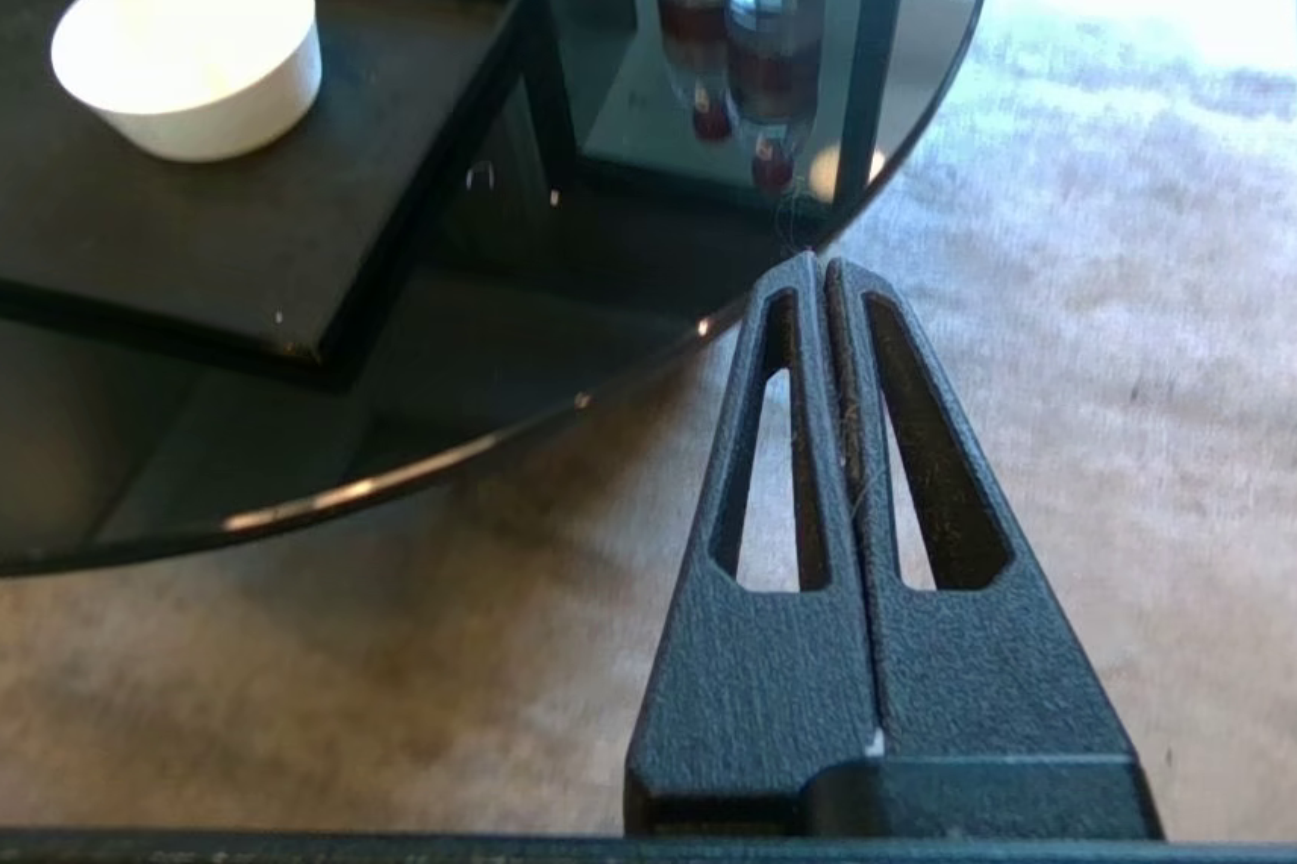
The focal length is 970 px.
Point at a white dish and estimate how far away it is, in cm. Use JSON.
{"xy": [188, 35], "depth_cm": 50.2}
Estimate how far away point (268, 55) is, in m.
0.499
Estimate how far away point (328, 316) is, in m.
0.409
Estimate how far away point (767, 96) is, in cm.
50.0
